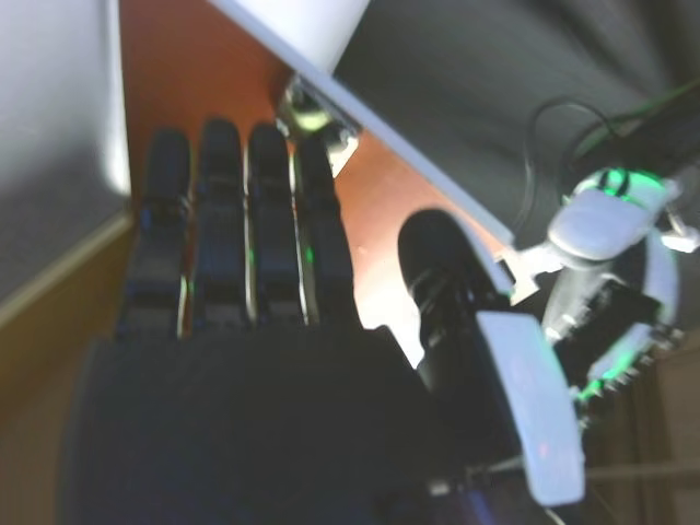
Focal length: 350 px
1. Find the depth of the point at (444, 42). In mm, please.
527 mm
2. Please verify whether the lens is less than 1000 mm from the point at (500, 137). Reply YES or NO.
YES
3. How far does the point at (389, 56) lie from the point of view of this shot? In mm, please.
571 mm
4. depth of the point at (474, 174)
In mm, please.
642 mm
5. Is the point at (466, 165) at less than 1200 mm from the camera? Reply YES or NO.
YES
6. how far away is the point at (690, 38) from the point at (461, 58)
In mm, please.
303 mm
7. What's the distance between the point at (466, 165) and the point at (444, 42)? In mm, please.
204 mm
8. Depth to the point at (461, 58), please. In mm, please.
533 mm
